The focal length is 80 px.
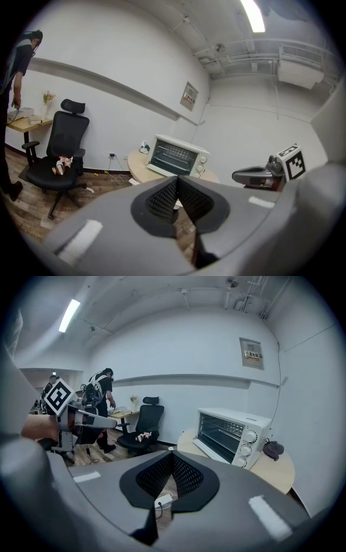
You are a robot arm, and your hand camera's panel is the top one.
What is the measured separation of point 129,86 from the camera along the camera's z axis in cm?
92.1

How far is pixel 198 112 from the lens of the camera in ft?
6.643

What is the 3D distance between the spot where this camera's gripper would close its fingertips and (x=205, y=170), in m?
0.969

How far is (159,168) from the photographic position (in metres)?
0.586

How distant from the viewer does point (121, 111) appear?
41.96 inches

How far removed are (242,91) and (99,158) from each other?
10.485ft

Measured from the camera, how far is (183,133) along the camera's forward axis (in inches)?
75.44

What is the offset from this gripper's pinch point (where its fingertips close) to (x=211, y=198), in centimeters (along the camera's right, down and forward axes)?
(2.0, -0.6, -5.9)

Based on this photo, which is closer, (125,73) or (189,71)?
(125,73)

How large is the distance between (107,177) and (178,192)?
157.9 centimetres

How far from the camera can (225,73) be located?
1.669 metres

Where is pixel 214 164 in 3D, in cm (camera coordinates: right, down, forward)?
(88.0, 60.3, 164.4)

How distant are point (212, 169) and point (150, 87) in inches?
78.89

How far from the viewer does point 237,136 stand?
144.5cm

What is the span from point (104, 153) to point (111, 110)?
0.676m

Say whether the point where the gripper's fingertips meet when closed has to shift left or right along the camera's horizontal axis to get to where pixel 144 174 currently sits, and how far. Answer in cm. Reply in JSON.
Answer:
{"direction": "left", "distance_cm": 20.7}

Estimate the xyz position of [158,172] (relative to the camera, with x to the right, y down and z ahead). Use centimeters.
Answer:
(-11.9, 26.6, 57.7)

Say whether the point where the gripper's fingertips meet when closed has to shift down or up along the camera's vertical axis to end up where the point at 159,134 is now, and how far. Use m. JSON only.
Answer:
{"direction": "up", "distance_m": 0.072}

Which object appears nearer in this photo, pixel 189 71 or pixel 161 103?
pixel 161 103

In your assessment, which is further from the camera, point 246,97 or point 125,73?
point 246,97

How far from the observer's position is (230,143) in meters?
1.500

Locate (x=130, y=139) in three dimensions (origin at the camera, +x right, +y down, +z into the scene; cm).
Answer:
(-73.2, 3.1, 127.7)

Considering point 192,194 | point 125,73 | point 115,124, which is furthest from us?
point 115,124

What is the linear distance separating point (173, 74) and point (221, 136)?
1619 millimetres

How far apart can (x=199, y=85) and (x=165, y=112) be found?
1164mm

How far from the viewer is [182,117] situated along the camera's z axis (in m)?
1.780

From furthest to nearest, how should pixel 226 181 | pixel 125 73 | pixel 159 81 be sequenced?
pixel 226 181
pixel 159 81
pixel 125 73
